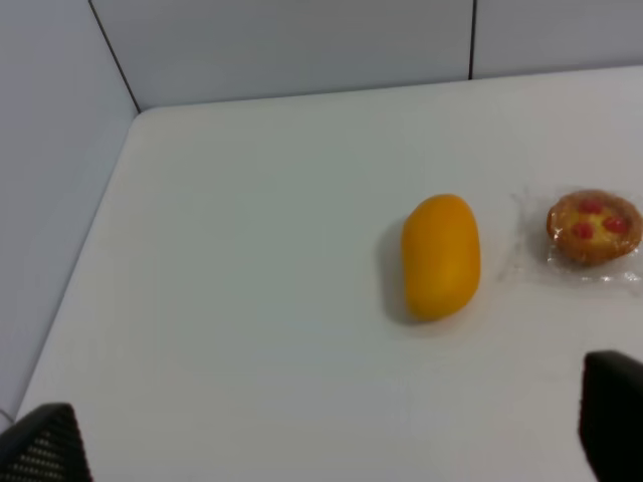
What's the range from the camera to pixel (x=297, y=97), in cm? 75
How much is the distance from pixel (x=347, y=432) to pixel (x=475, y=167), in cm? 31
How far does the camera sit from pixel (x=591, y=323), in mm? 485
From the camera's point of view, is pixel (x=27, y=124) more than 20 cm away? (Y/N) Y
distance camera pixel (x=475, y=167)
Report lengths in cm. 62
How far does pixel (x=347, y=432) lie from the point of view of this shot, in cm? 45
